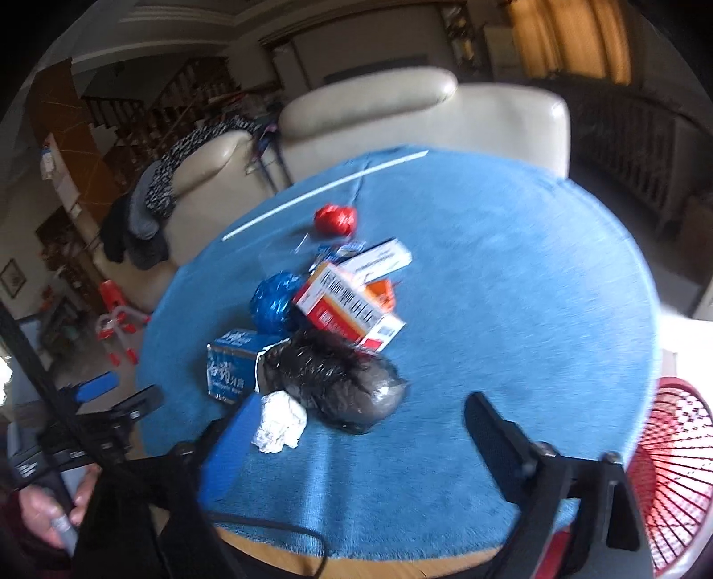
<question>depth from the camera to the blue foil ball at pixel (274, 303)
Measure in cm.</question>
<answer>Roughly 25.8 cm.</answer>
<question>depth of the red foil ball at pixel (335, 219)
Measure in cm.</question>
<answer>Roughly 39.1 cm.</answer>
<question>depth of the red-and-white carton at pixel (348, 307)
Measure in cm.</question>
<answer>Roughly 22.1 cm.</answer>
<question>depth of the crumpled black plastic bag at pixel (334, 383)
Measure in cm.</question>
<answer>Roughly 19.4 cm.</answer>
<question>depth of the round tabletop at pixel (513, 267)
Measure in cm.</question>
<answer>Roughly 28.2 cm.</answer>
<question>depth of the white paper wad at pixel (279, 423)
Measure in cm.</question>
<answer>Roughly 19.6 cm.</answer>
